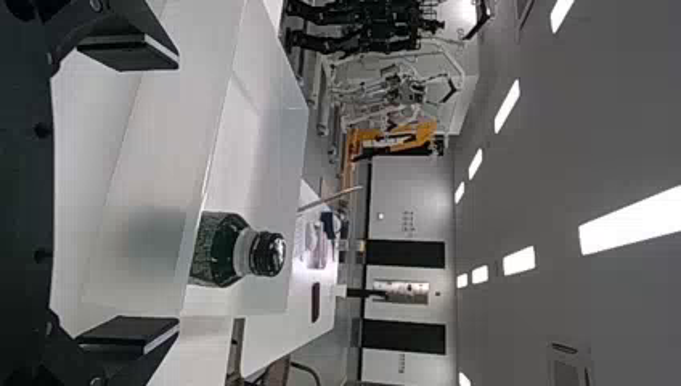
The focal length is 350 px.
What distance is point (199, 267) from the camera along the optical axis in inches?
10.89

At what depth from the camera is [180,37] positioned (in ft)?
0.985

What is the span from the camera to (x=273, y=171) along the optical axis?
0.559 m
